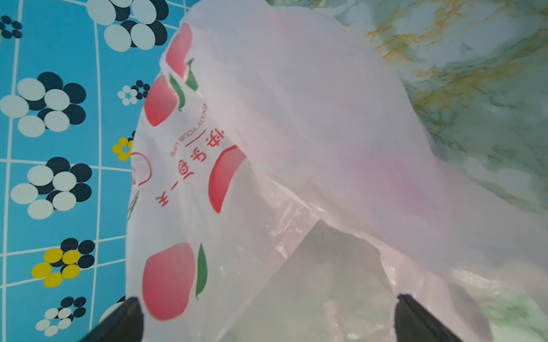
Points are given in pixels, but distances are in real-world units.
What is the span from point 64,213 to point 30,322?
0.662 feet

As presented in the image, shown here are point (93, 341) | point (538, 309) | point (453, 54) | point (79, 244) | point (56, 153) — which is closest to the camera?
point (93, 341)

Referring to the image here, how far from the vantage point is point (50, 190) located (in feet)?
1.530

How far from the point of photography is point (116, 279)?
56.7cm

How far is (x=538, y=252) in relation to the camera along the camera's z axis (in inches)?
6.52

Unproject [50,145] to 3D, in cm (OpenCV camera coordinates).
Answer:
(-40.8, -4.5, 45.5)

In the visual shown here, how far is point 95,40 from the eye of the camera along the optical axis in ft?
1.545

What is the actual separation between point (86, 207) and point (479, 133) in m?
0.621

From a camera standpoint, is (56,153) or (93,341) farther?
(56,153)

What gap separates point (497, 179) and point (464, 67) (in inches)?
3.11

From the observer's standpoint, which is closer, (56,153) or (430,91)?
(430,91)

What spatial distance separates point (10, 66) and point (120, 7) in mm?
208

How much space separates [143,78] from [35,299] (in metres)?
0.454

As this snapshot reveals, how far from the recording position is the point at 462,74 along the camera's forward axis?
0.193m

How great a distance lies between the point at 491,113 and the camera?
0.181 m

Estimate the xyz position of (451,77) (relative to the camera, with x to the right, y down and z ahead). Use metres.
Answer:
(0.135, -0.067, 0.198)

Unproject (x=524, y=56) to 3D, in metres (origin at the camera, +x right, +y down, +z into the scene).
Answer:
(0.161, -0.070, 0.168)

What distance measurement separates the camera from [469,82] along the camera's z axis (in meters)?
0.190

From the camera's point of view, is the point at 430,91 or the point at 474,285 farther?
the point at 430,91

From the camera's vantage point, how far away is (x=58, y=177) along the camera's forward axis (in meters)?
0.470

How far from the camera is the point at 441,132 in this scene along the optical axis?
20.5cm

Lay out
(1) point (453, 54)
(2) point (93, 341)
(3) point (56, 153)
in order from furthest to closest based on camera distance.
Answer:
(3) point (56, 153) > (1) point (453, 54) > (2) point (93, 341)

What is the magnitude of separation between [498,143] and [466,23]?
86mm
